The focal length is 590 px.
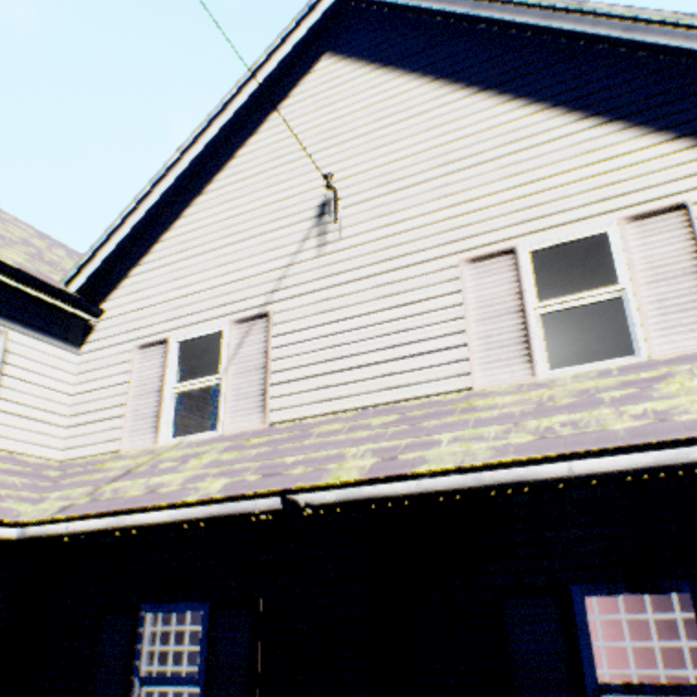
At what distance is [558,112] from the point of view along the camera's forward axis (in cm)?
678

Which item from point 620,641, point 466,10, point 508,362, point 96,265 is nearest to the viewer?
point 508,362

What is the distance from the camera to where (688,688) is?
14.6ft

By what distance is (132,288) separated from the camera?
9388 mm

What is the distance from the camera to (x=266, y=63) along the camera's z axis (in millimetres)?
9078

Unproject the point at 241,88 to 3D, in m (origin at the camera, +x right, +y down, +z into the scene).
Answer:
(-1.62, -4.00, 9.10)

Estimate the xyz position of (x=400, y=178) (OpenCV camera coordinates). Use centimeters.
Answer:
(70, -222, 758)

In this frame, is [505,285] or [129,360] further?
[129,360]

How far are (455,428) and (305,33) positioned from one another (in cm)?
677

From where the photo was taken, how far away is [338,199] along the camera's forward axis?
25.6ft

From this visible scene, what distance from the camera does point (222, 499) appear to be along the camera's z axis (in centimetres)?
566

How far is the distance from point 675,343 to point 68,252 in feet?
46.0

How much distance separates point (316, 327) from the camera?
7.41m

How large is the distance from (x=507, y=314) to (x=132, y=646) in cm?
577

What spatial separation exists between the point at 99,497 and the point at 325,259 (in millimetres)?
3884

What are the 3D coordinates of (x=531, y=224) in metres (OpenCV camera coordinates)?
(2.06, -1.40, 6.46)

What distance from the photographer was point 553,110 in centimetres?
683

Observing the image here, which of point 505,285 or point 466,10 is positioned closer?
point 505,285

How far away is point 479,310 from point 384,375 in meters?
1.30

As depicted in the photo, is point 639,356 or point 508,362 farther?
point 508,362

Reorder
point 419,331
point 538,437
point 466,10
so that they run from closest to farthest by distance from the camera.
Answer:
point 538,437 → point 419,331 → point 466,10

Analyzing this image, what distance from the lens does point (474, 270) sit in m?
6.59

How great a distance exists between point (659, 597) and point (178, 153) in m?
9.61
